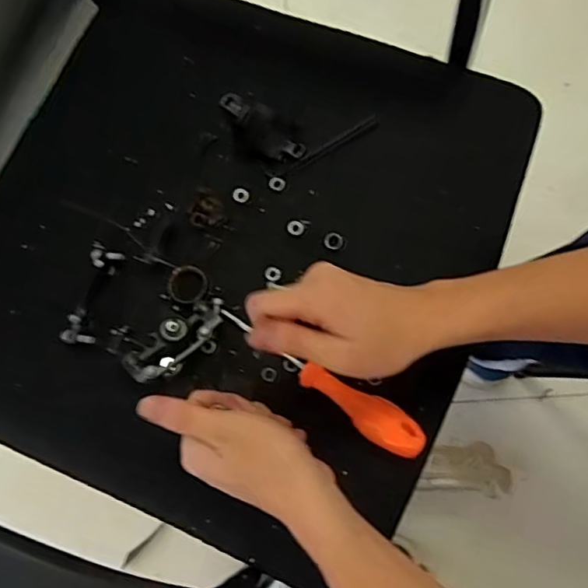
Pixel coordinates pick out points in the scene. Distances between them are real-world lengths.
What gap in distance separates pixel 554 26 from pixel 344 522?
113.0 cm

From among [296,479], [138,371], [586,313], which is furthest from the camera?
[138,371]

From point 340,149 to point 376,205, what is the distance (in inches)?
2.35

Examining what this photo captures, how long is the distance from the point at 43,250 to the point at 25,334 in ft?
0.248

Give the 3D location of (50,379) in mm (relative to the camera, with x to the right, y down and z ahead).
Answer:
(-202, 71, 458)

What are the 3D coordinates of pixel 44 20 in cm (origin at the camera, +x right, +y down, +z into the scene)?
(-23.6, -25.8, 53.6)

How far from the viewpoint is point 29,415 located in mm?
453

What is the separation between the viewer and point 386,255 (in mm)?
479

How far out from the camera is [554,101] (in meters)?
1.032

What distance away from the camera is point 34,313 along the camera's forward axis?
0.469 metres

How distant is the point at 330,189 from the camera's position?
496 millimetres

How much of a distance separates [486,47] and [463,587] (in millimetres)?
966

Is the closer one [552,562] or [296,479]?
[296,479]

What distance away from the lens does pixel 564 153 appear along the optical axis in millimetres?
1011

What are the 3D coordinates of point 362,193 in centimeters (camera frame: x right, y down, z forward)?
(5.9, -8.7, 49.6)

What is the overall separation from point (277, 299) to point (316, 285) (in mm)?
25

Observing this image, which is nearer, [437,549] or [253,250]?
[253,250]

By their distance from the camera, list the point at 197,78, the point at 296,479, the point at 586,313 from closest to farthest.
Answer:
the point at 296,479, the point at 586,313, the point at 197,78

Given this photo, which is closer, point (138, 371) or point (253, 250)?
point (138, 371)

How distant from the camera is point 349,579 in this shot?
1.013ft

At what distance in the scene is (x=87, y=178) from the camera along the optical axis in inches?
19.86

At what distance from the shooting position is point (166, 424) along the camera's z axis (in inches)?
14.22

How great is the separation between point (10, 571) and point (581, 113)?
1.104m
